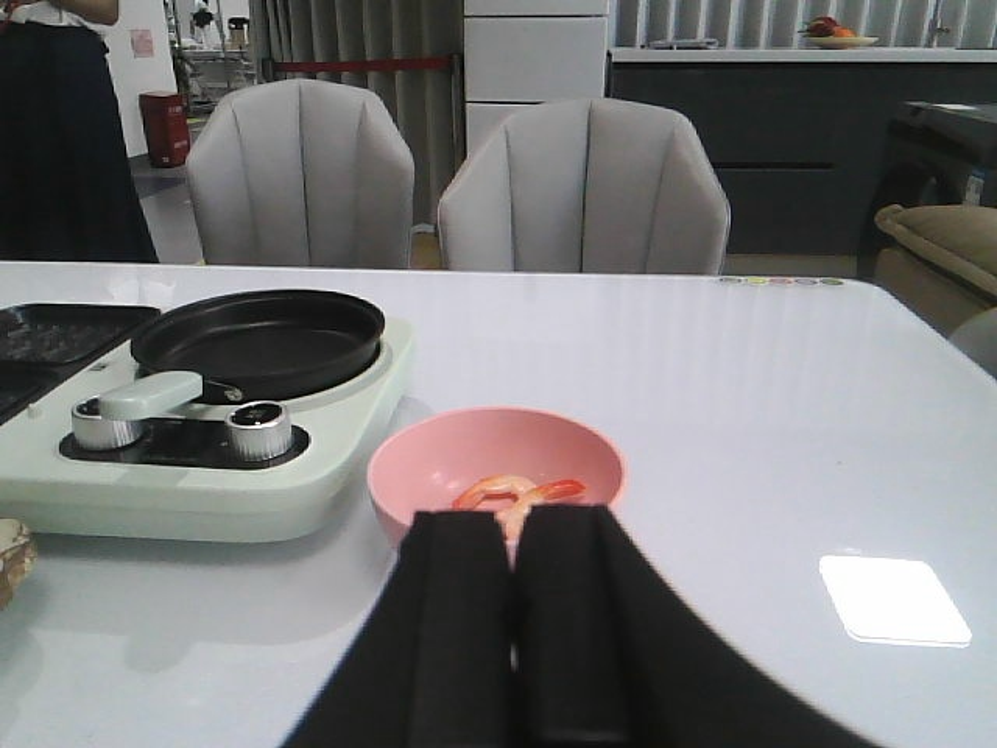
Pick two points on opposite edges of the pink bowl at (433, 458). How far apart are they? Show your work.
True span ~ 13.2 cm
Opposite edges: (370, 488), (609, 442)
Apparent span = sqrt((609 - 370)**2 + (488 - 442)**2) = 243 px
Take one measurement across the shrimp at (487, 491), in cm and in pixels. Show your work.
True span ~ 4.5 cm
Opposite edges: (456, 498), (533, 481)
Apparent span = sqrt((533 - 456)**2 + (498 - 481)**2) = 79 px
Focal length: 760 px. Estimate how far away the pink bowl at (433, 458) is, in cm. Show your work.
Distance from the camera = focal length * true span / apparent span = 760 * 13.2 / 243 = 41.3 cm
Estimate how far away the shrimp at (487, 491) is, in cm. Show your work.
Distance from the camera = focal length * true span / apparent span = 760 * 4.5 / 79 = 43.3 cm
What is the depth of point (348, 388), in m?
0.475
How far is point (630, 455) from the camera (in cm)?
52.2
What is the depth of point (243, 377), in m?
0.453
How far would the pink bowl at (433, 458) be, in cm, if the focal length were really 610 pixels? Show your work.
Distance from the camera = focal length * true span / apparent span = 610 * 13.2 / 243 = 33.1 cm
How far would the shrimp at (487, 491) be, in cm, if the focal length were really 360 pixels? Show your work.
Distance from the camera = focal length * true span / apparent span = 360 * 4.5 / 79 = 20.5 cm
